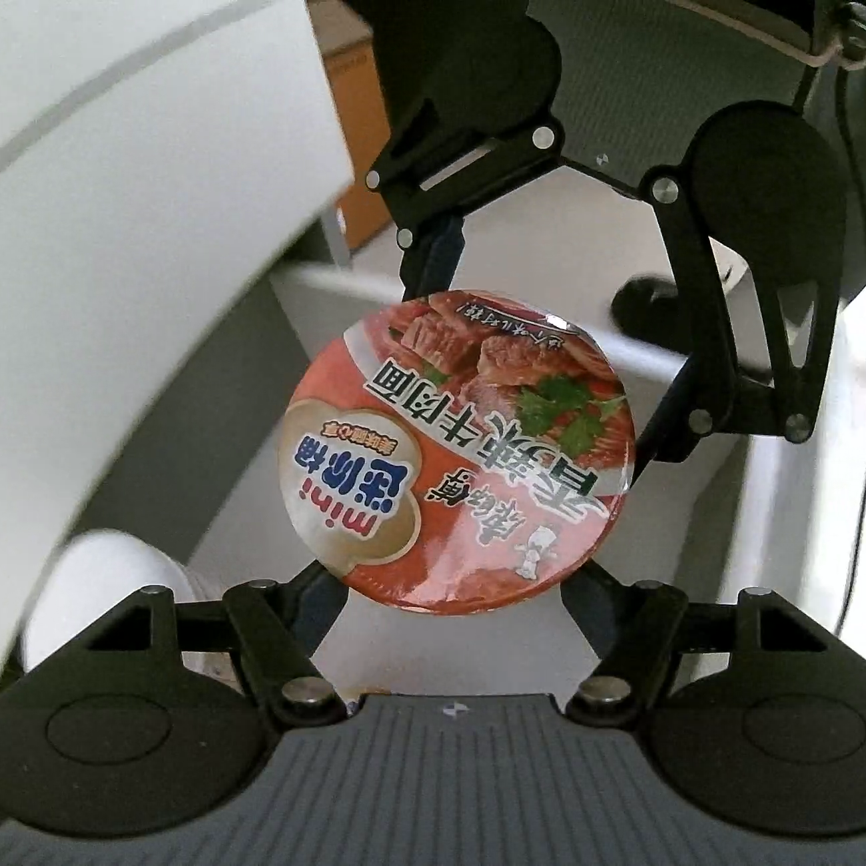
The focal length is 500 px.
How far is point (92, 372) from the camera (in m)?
0.173
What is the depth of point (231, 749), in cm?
5.0
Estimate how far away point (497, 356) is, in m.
0.143
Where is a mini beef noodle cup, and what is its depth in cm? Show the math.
Location: (457, 453)
Edge pixels: (283, 498), (629, 408)
Size in the image = sqrt((629 - 283)^2 + (498 - 408)^2) = 358 px
Real size ≈ 10.0 cm
Depth = focal length * real size / size in the image = 500 * 10.0 / 358 = 14.0 cm
